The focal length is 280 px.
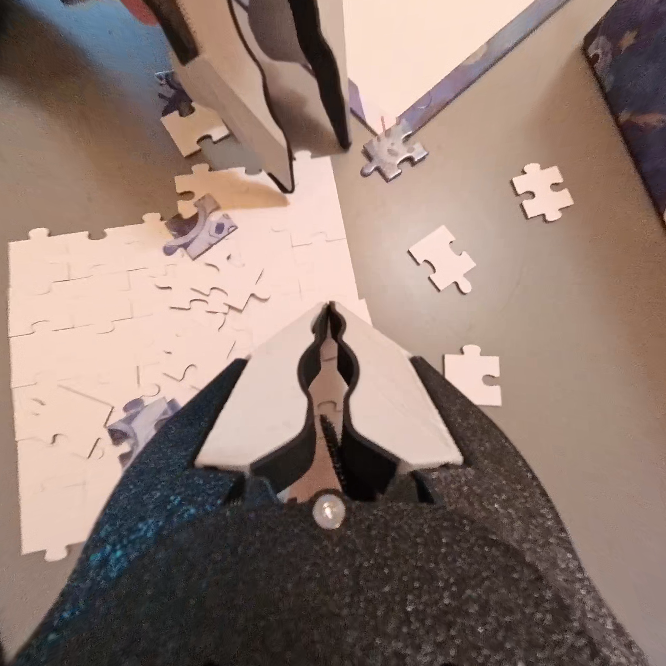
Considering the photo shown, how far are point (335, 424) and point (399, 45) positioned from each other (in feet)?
0.805

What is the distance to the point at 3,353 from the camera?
149 millimetres

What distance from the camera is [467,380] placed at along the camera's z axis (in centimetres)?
15.7

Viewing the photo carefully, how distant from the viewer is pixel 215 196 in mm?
166

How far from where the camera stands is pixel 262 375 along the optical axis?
8.8cm

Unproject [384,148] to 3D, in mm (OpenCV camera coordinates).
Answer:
(32, -113, 172)

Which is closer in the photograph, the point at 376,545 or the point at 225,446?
the point at 376,545

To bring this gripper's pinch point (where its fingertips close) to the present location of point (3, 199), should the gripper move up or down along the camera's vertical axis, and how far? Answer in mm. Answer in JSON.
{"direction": "up", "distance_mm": 61}

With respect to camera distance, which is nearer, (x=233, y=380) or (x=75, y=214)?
(x=233, y=380)

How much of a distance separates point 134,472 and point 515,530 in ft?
0.259

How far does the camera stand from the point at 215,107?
12.1cm

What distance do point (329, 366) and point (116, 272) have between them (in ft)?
0.430

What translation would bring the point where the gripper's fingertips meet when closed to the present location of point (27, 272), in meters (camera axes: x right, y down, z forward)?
(-0.169, -0.018, 0.003)

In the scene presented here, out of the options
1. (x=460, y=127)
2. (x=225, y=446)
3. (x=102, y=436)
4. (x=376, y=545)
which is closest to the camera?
(x=376, y=545)

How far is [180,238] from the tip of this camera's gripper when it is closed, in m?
0.097

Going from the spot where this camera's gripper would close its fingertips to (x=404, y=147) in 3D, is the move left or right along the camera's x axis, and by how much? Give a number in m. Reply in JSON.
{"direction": "right", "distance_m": 0.045}

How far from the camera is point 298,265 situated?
0.163 m

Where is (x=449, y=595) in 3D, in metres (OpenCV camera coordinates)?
(0.017, 0.039, 0.042)

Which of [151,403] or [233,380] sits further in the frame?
[151,403]

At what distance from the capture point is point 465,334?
16.1 cm

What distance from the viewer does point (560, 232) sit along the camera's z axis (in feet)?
0.565

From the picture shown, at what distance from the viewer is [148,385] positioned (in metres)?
0.151

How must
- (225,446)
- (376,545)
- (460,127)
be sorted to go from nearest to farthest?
(376,545) < (225,446) < (460,127)

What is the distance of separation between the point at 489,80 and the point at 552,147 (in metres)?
0.061

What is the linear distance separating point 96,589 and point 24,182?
0.223m

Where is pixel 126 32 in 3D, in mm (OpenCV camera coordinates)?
(-131, -191, 177)

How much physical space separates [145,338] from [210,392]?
0.324ft
